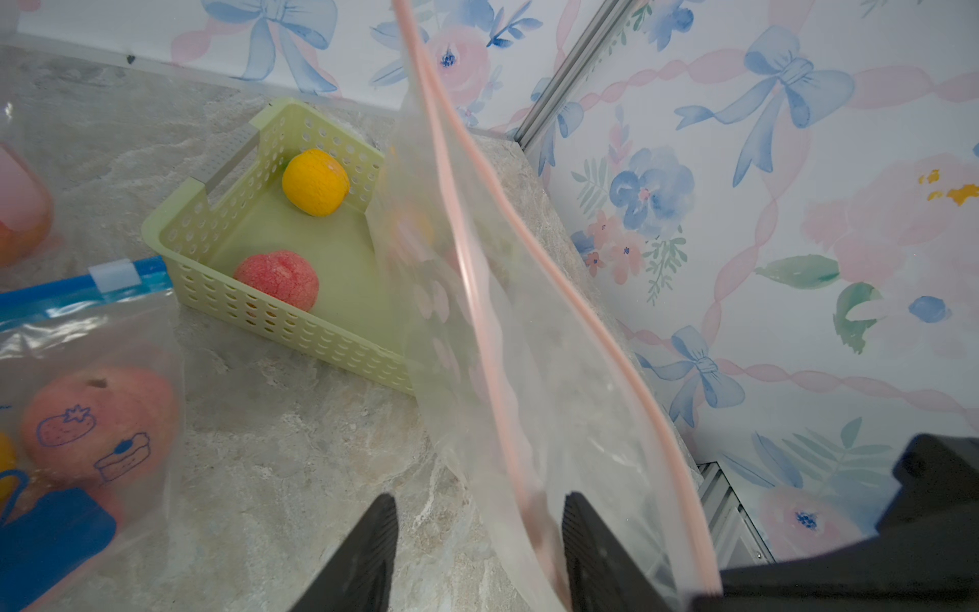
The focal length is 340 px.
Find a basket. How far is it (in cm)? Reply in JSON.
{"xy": [205, 234], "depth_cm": 28.4}
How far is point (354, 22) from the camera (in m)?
0.45
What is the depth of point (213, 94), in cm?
39.3
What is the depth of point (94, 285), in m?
0.15
